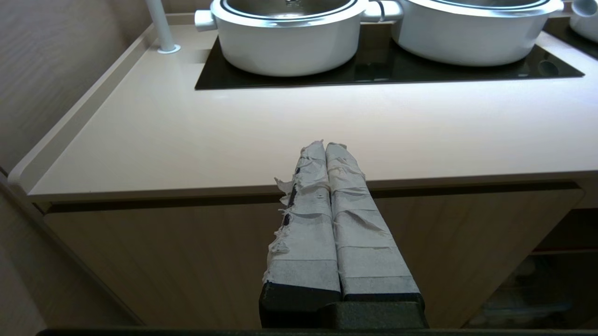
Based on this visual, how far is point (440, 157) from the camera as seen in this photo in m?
0.45

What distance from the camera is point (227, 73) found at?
0.66m

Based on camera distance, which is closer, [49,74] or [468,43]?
[49,74]

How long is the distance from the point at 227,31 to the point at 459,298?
771 mm

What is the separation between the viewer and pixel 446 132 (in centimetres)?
49.8

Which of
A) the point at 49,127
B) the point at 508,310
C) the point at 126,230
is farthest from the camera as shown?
the point at 508,310

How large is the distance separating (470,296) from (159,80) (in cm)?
83.9

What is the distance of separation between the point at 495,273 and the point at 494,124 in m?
0.32

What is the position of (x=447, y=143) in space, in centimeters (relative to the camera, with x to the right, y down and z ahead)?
(23.0, -4.6, 47.7)

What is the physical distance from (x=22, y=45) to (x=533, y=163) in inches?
31.44

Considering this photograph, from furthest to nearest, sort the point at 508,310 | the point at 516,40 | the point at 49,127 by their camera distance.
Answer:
1. the point at 508,310
2. the point at 516,40
3. the point at 49,127

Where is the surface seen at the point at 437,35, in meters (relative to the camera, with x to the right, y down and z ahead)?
(0.287, -0.289, 0.638)

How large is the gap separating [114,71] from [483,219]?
753mm

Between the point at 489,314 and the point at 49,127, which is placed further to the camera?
the point at 489,314

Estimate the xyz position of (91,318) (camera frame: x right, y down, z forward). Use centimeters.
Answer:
(-42.9, 29.9, 62.4)

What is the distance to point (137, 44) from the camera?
2.414 feet

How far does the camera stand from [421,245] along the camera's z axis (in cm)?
53.3

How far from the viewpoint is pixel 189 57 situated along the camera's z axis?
730mm

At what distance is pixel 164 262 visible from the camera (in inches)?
20.59

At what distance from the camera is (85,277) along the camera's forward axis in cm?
61.2

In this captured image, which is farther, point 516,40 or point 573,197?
point 516,40

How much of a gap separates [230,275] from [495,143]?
49.9 cm

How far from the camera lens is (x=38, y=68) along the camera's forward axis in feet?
1.66
